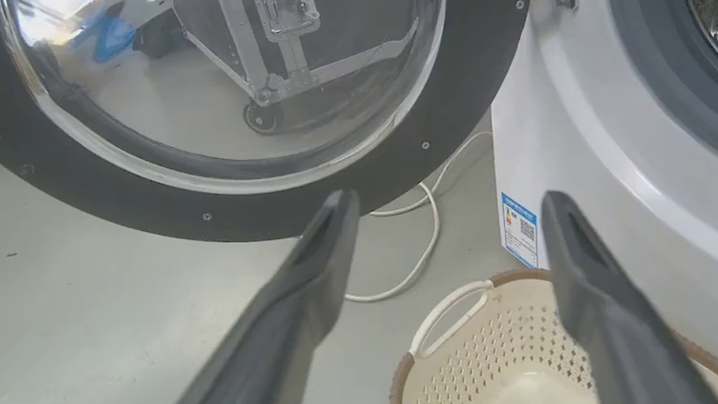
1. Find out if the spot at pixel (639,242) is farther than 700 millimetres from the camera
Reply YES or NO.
NO
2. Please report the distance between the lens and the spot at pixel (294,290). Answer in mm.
111 millimetres
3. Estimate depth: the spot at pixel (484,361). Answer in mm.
517 millimetres
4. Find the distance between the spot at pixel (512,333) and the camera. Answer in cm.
52.1 centimetres
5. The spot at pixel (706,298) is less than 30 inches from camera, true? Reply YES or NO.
YES
